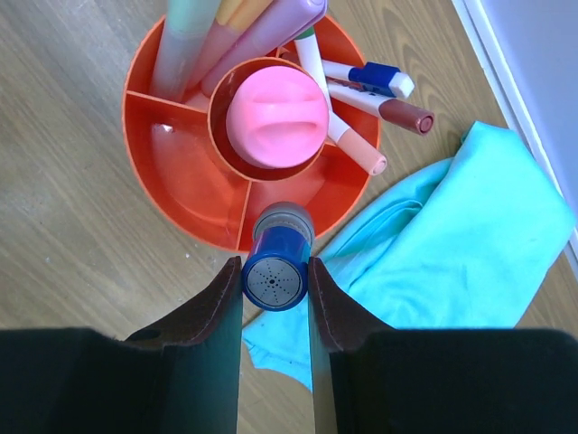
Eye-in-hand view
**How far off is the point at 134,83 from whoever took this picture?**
19.0 centimetres

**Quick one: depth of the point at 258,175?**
18.1 centimetres

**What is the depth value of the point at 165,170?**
25.5 centimetres

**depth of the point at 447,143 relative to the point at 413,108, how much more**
15.9 centimetres

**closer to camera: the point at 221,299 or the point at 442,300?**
the point at 221,299

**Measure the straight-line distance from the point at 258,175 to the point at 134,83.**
8.5 centimetres

